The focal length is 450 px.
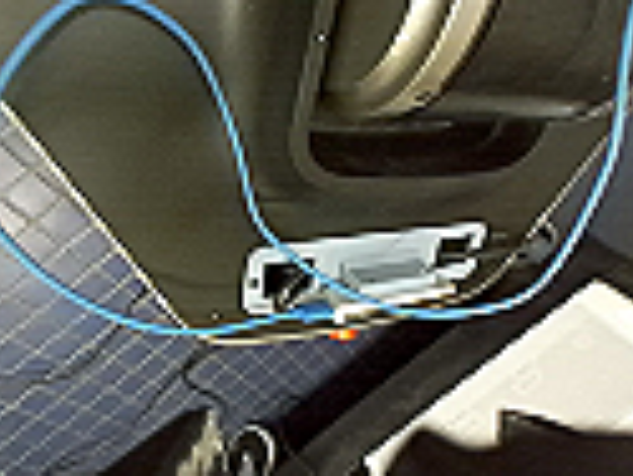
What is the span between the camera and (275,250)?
0.30m

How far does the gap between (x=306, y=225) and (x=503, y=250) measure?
208mm

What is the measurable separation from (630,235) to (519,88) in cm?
149.4

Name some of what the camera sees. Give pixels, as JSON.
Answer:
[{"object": "blue cable", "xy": [98, 306]}]

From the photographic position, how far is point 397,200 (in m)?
0.33

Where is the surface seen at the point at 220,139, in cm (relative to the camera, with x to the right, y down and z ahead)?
(-5.3, -5.4, 24.5)

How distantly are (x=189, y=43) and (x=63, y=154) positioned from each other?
0.08 metres

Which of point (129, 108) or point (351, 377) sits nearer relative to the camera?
point (129, 108)

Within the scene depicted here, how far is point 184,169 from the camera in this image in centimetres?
24.1

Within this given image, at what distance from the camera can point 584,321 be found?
842mm

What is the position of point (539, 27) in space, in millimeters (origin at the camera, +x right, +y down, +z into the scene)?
(92, -88, 203)

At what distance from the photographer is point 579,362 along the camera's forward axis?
805 mm

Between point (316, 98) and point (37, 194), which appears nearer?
point (316, 98)

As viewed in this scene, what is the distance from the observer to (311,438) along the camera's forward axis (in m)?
1.17

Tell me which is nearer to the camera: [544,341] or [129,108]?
[129,108]

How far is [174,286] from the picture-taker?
26.9 cm

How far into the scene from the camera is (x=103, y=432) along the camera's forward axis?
793mm

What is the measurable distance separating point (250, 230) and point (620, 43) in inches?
8.26
